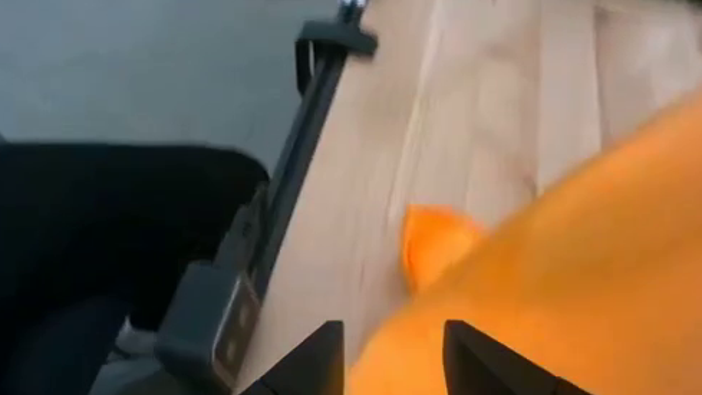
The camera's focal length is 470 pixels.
Right or left: which way to slide the gripper toward the orange towel at <642, 283>? Answer: Right.
How much reach is still needed along the approach axis to get level with the orange towel at <642, 283>? Answer: 14 cm.
